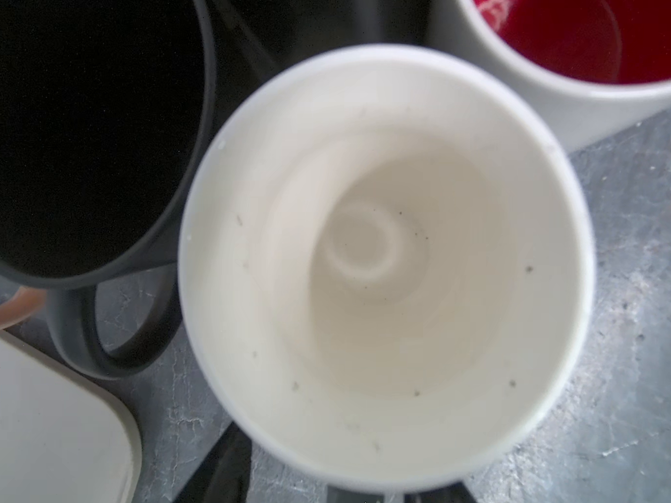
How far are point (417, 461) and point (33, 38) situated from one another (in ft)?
0.50

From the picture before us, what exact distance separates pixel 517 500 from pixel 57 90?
0.808 feet

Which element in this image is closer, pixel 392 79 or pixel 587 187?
pixel 392 79

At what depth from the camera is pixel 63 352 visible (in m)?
0.10

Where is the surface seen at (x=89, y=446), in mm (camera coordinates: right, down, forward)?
(-148, 109, 195)

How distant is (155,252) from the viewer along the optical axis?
76mm

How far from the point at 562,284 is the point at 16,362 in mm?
286

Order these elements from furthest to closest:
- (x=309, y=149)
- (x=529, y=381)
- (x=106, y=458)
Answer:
(x=106, y=458)
(x=309, y=149)
(x=529, y=381)

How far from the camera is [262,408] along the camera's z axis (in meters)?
0.07

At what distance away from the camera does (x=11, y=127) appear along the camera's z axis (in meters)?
0.10

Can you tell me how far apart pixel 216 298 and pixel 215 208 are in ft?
0.06

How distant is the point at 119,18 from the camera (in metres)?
0.10

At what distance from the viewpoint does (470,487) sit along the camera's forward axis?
0.16 m

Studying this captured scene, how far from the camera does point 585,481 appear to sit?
0.15m

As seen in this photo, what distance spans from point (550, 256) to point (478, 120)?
28mm

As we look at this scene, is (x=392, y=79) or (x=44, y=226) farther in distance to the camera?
(x=44, y=226)

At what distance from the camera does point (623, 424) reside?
14.9 centimetres

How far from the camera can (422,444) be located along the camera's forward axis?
7.0 cm

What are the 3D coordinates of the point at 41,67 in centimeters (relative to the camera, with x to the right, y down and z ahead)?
(-9.6, -5.6, 10.3)

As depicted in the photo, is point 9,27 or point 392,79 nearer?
point 392,79

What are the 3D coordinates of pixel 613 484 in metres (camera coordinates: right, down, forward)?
(0.122, 0.096, 0.151)

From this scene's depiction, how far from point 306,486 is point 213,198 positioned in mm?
164

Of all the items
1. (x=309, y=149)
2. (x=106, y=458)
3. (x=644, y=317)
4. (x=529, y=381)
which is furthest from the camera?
(x=106, y=458)
